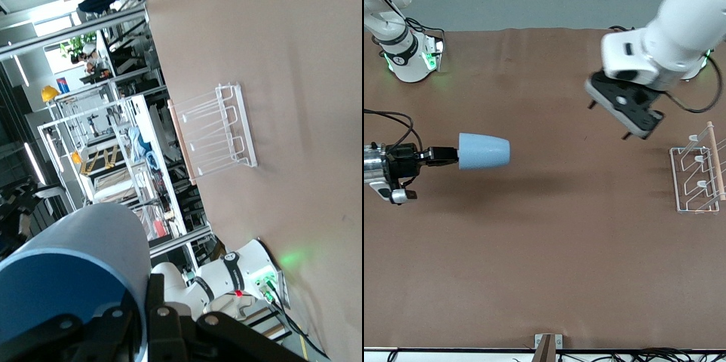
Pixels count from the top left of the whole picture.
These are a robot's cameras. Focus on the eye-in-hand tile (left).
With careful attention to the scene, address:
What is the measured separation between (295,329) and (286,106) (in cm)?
75.4

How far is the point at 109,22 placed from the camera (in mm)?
1348

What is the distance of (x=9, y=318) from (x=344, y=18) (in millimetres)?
503

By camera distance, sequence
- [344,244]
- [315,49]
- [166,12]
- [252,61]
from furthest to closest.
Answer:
[166,12] > [252,61] > [344,244] > [315,49]

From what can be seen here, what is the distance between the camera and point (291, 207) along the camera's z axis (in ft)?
2.409

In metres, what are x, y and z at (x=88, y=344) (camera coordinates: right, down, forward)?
(-0.029, 0.052, 0.090)

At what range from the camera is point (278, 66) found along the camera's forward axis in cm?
58.4

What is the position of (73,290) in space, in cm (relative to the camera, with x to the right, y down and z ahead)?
(-6.9, 7.0, 18.4)

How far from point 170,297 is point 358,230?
1.951ft

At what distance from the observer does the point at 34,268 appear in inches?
6.35

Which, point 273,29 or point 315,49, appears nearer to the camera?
point 315,49

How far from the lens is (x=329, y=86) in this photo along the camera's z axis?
476 mm

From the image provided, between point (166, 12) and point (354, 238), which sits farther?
point (166, 12)

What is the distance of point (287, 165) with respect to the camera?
0.683 metres

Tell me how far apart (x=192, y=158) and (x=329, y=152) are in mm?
691

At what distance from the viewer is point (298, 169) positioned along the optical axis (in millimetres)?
642

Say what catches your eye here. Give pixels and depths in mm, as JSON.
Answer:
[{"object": "cup", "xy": [66, 279], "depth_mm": 182}]

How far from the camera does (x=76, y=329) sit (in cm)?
10.5
